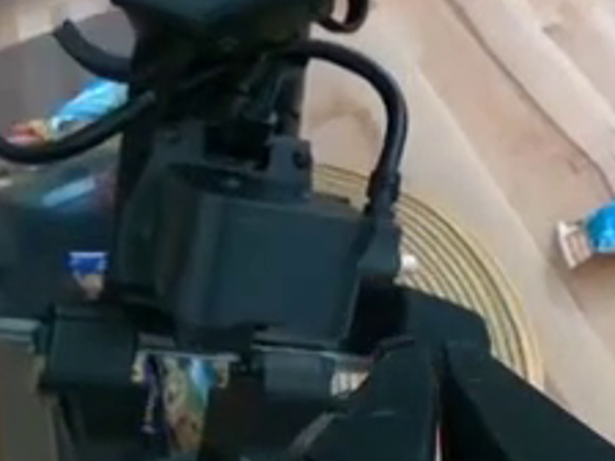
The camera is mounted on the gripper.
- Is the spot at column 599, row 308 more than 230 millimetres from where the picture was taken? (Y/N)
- Y
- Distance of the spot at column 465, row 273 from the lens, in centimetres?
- Looks like 48.4 centimetres.
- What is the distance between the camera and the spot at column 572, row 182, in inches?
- Its depth is about 20.1 inches.
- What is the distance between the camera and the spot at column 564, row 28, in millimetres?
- 596 millimetres or so.
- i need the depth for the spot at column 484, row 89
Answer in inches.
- Estimated at 22.7 inches.
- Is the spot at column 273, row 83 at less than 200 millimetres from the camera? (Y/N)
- N
